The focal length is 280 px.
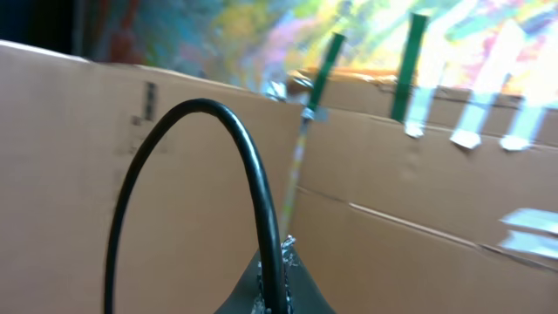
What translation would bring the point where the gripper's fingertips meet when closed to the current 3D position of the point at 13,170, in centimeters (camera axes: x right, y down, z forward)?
(-32.4, -1.8, 24.7)

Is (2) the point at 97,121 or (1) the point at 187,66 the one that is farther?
(1) the point at 187,66

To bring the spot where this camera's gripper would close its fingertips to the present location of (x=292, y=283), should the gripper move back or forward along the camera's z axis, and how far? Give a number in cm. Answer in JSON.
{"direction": "back", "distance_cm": 3.0}

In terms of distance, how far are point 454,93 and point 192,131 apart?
2.421ft

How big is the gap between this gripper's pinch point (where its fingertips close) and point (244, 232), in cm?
79.3

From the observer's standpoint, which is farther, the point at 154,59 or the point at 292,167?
the point at 154,59

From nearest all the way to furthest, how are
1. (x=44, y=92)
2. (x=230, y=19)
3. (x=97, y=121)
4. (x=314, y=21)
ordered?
(x=44, y=92) < (x=97, y=121) < (x=314, y=21) < (x=230, y=19)

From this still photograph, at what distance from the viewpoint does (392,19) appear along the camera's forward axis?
0.878 m

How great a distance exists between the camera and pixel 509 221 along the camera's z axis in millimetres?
776

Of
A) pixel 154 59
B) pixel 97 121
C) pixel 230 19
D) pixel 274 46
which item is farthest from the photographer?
pixel 154 59

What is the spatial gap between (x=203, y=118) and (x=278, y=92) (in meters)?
0.555

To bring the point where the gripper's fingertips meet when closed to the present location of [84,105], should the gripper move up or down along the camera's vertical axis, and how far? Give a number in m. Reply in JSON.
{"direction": "up", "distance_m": 0.106}

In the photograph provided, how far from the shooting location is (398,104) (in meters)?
0.890

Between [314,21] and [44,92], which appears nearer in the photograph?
[44,92]

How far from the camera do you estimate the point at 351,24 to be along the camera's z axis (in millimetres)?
941

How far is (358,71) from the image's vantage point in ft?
3.098

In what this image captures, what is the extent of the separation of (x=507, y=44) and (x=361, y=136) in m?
0.455

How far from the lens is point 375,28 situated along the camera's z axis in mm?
906

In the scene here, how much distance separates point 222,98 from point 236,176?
0.223 m

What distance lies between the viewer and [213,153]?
25.42 inches

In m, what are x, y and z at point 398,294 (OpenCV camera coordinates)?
(0.389, 0.451, 0.929)

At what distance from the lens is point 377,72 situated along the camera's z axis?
0.914 meters

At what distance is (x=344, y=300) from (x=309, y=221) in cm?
30.4

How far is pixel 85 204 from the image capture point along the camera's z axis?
0.426 meters

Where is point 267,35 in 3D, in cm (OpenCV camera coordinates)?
(-5.0, -47.7, 110.2)

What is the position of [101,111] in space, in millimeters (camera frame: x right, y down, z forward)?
(-261, -68, 411)

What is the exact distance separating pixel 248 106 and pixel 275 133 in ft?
0.548
